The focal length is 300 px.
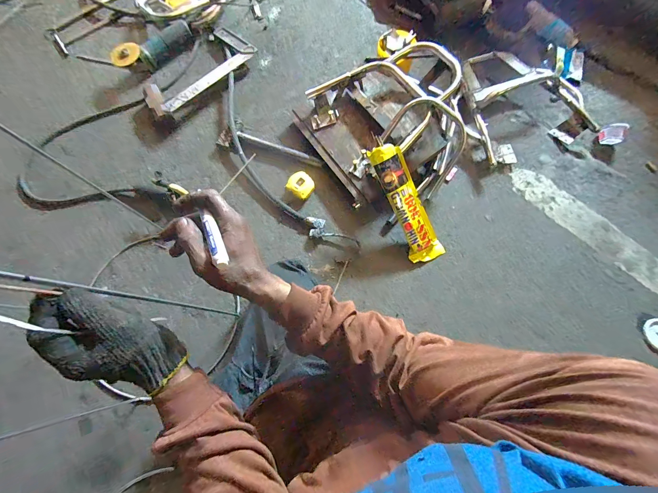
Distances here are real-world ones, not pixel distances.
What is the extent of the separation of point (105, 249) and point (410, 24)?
1.269 m

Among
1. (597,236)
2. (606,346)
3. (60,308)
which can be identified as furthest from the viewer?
(597,236)

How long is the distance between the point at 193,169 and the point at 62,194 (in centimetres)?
38.1

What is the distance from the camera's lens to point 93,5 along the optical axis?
1094 mm

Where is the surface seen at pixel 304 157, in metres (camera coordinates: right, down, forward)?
(-0.073, -0.261, 0.883)

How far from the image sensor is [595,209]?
0.835 meters

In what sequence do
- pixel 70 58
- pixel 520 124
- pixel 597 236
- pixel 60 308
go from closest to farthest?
pixel 60 308 < pixel 597 236 < pixel 520 124 < pixel 70 58

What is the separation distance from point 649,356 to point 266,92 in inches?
49.13

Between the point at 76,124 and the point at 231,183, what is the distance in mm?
541

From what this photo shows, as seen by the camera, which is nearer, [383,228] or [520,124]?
[383,228]

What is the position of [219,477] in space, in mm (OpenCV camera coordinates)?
(-109, 230, 301)

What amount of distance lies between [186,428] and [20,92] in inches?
52.07

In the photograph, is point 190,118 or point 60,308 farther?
point 190,118

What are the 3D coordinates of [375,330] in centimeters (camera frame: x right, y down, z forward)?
(5.6, 10.0, 36.1)

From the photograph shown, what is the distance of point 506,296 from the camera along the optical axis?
782 millimetres

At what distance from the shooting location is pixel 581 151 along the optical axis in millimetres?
891

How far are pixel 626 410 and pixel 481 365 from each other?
4.12 inches

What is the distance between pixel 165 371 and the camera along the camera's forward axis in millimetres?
311

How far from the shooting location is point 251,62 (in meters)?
0.986

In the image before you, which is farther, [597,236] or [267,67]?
[267,67]

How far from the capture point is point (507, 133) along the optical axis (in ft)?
2.944

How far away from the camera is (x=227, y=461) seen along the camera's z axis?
312 millimetres

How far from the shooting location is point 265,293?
339 millimetres
